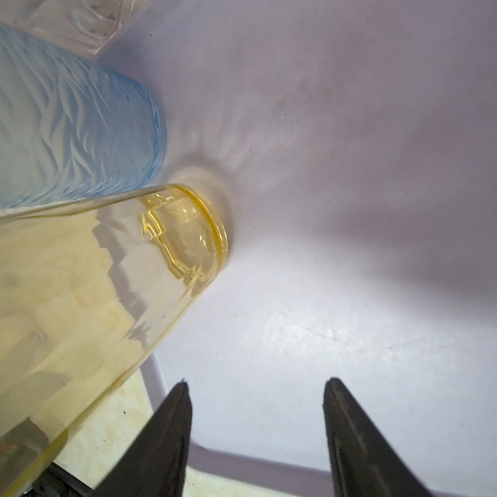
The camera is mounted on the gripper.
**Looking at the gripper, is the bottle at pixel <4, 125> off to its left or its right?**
Left.

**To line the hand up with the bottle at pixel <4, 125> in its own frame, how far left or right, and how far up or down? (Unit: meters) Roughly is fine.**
Left: 0.09 m; up: 0.08 m.

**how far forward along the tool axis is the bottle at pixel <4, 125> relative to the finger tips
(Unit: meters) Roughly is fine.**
0.04 m.

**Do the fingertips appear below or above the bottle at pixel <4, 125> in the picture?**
Below.

